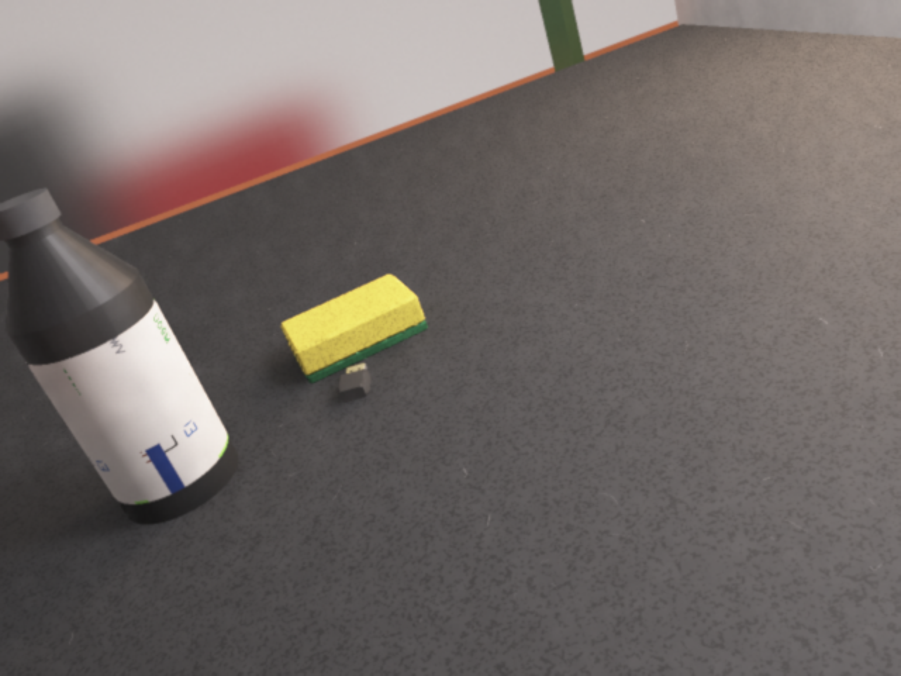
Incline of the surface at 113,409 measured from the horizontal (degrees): 90
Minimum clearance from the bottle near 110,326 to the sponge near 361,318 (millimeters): 65
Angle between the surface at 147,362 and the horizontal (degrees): 90
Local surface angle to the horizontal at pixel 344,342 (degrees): 90
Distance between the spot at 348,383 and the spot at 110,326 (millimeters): 142
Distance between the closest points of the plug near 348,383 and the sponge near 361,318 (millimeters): 14
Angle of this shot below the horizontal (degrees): 27
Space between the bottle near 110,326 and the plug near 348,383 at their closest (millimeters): 67
